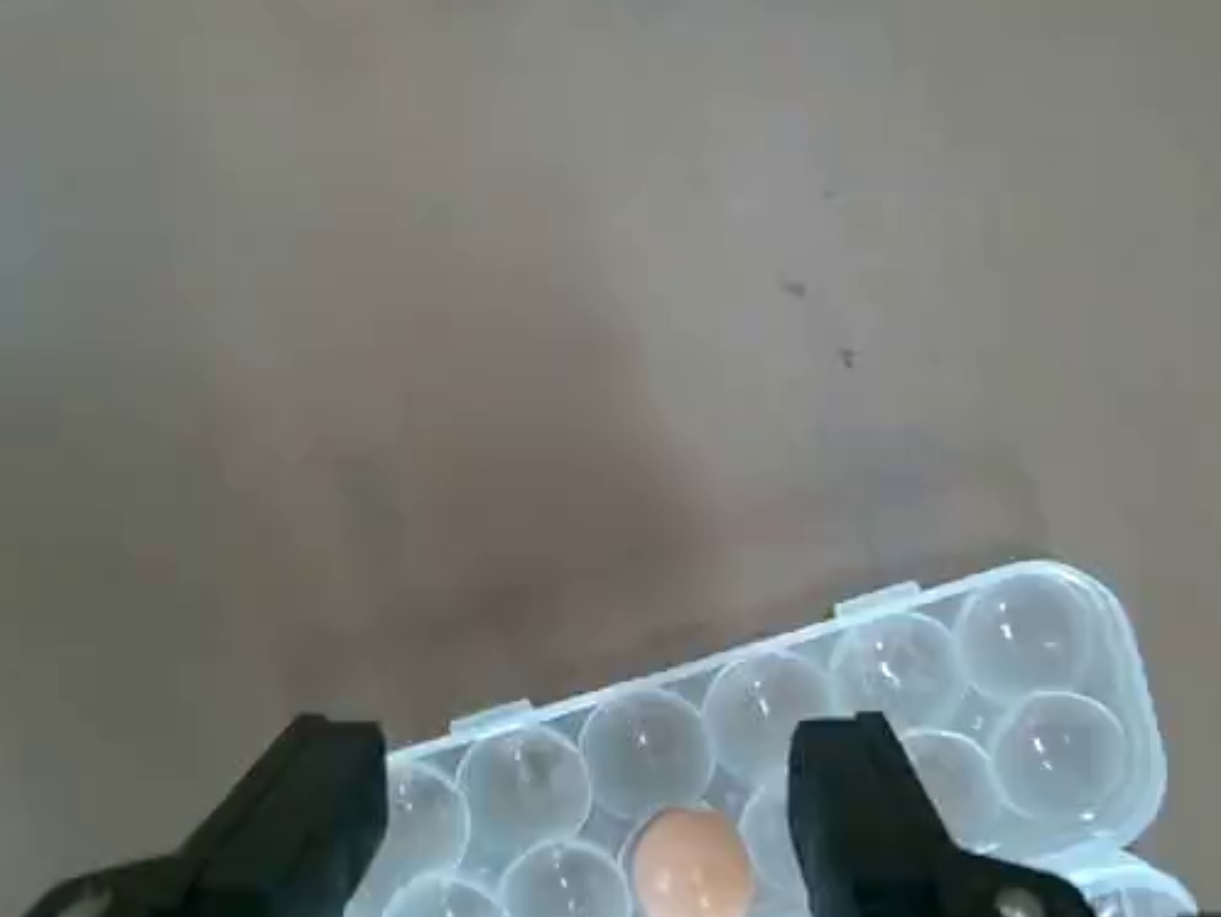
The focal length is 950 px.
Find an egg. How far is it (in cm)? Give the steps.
Position in the image: (692, 881)
Endpoints: (633, 877), (753, 877)
Size in the image = 753 - 633 = 120 px
Actual size ≈ 4.3 cm
Distance = focal length × actual size / size in the image = 950 × 4.3 / 120 = 34.0 cm
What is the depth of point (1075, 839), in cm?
34.4
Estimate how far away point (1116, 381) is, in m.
0.357
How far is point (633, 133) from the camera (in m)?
0.351
